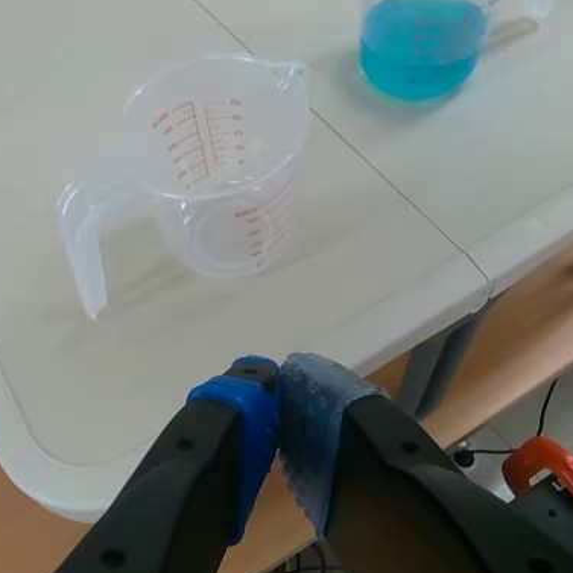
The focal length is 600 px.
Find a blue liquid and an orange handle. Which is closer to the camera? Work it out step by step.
Blue liquid: at (421, 43), depth: about 34.7 cm
Orange handle: at (540, 453), depth: about 47.2 cm
Compare the depths: 34.7 < 47.2
Closer to the camera: blue liquid
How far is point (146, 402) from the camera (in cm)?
31.4
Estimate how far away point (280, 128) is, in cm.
30.6
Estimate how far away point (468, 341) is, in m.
0.400
